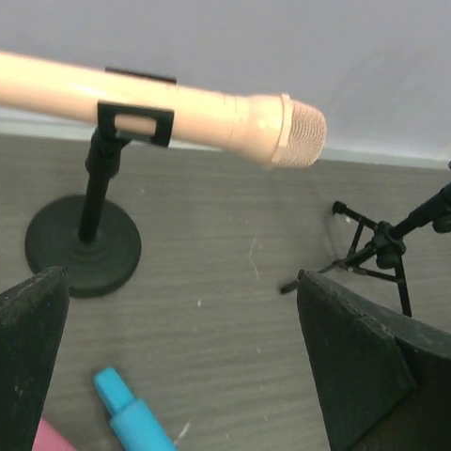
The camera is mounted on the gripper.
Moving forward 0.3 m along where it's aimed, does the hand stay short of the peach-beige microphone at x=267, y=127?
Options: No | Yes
No
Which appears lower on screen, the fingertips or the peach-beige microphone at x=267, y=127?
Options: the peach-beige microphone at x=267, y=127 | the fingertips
the fingertips
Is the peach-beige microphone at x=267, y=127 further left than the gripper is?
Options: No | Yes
No
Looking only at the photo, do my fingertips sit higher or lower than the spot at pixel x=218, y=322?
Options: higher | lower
higher
